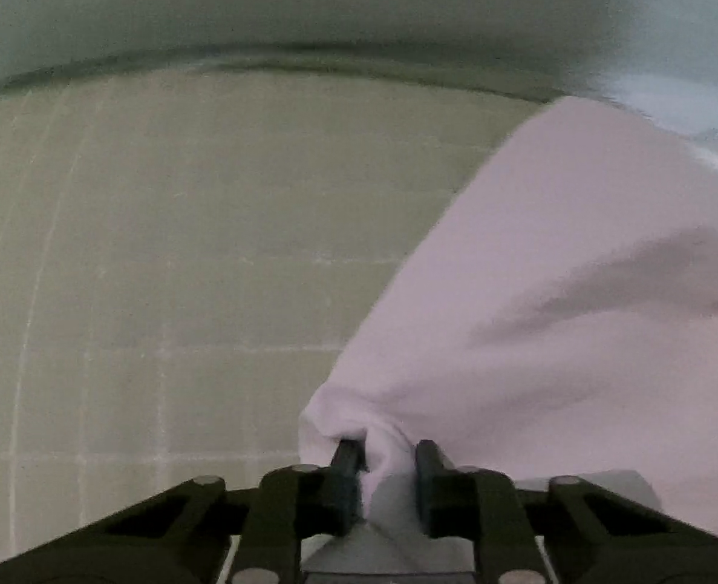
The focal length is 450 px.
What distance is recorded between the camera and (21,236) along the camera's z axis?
19.6 cm

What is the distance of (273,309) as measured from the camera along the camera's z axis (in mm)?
202

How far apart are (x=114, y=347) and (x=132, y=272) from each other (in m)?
0.039

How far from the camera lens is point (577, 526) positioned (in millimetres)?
66

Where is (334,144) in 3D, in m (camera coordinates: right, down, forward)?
(-0.016, -0.089, 0.264)

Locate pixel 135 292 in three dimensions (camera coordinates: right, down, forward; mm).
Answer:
(-105, -2, 194)

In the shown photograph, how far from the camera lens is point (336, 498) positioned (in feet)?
0.302

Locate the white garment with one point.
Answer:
[600,313]

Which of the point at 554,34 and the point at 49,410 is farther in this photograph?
the point at 554,34

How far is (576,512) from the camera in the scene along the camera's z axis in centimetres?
7.1

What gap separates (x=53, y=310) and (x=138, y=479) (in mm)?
94

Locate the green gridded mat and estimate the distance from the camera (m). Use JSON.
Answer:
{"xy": [147, 265], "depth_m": 0.202}

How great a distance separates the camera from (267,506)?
0.080 meters

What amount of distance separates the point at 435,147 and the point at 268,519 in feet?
0.836

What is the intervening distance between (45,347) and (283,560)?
0.174m

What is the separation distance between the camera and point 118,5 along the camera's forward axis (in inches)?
8.20

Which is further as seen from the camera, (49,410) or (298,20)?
(298,20)

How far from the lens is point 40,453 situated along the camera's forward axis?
143 millimetres

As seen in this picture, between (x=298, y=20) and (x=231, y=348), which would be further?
(x=298, y=20)
